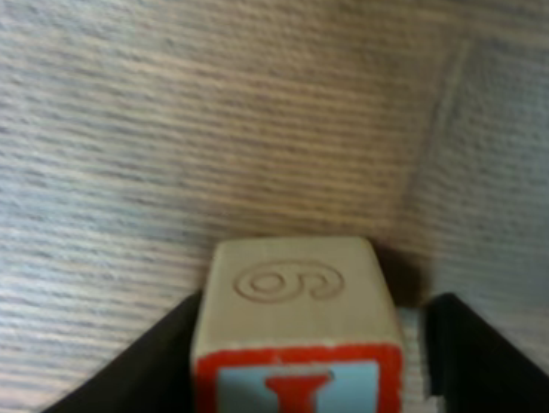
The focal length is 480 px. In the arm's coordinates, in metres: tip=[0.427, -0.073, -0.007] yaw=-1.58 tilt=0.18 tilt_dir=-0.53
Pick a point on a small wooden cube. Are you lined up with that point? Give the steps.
Small wooden cube: pixel (297, 340)
Where the gripper would land: (319, 301)
Gap right in the picture ≈ -0.005 m
Gap up in the picture ≈ 0.015 m, after correcting for the viewing angle (in raw pixels, the point is below the landing spot)
Picture right, in the arm's axes = (cos(yaw), sin(yaw)) = (cos(-1.58), sin(-1.58)) = (-0.009, -1.000)
Picture up, in the arm's axes = (-sin(yaw), cos(yaw)) = (1.000, -0.009)
Move = gap right × picture right + gap up × picture up = -0.005 × (-0.009, -1.000) + 0.015 × (1.000, -0.009) = (0.015, 0.005) m
Goal = tip + move = (0.427, -0.073) + (0.015, 0.005) = (0.442, -0.068) m
Length of the move = √(0.015² + 0.005²) = 0.016 m
Lined up (within 0.02 m)? 0.016 < 0.02, so yes
